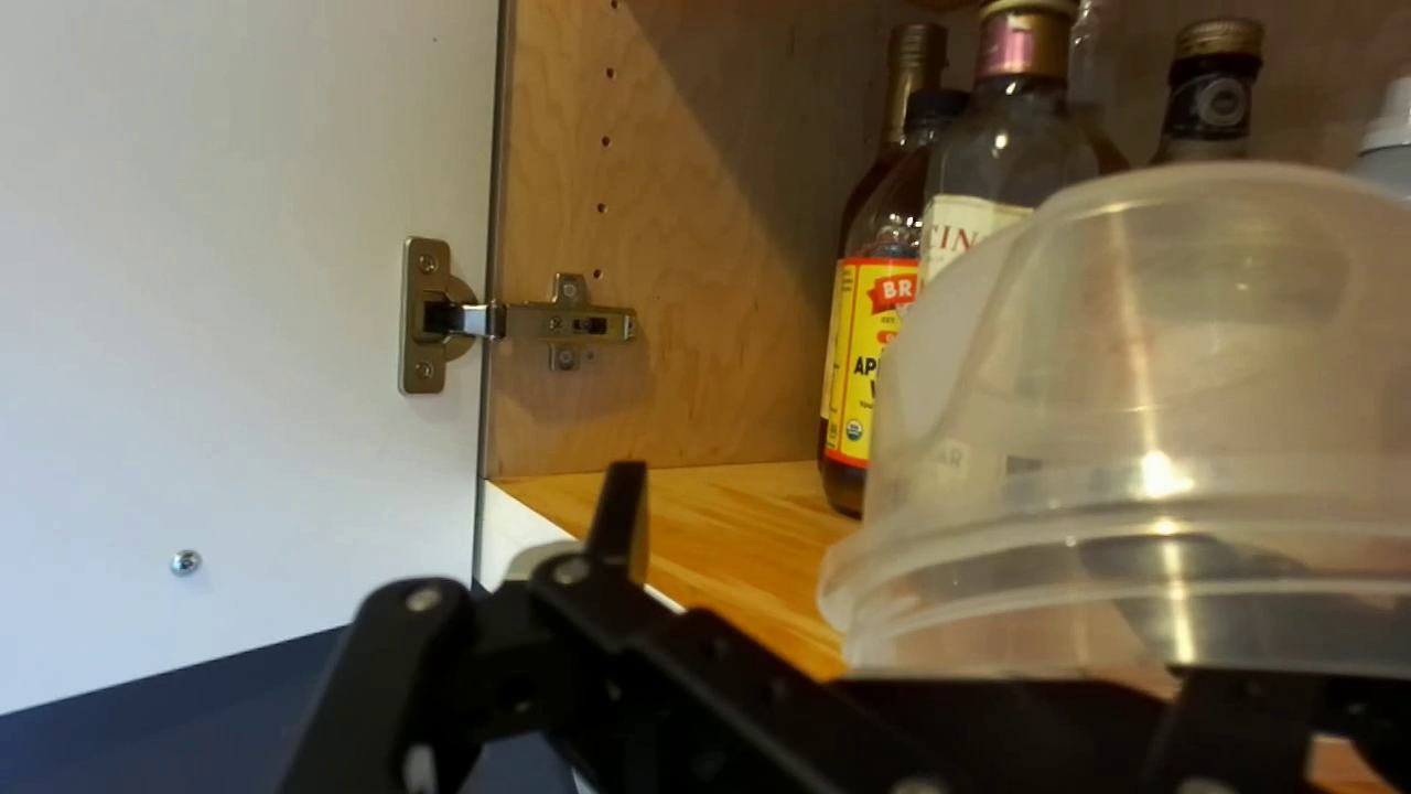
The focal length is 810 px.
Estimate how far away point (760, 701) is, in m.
0.083
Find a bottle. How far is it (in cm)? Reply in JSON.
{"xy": [1217, 62], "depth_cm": 31.5}
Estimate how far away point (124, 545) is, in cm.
26.8
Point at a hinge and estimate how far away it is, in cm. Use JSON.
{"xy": [448, 318], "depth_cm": 34.9}
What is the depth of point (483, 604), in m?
0.115
